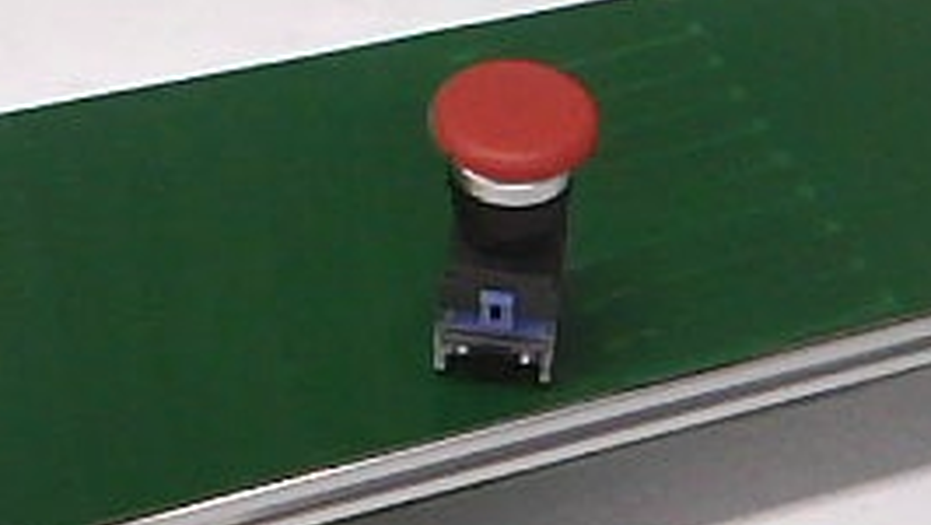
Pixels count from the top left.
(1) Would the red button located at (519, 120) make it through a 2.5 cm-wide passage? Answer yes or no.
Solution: no
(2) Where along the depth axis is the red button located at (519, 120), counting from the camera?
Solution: 0.380 m
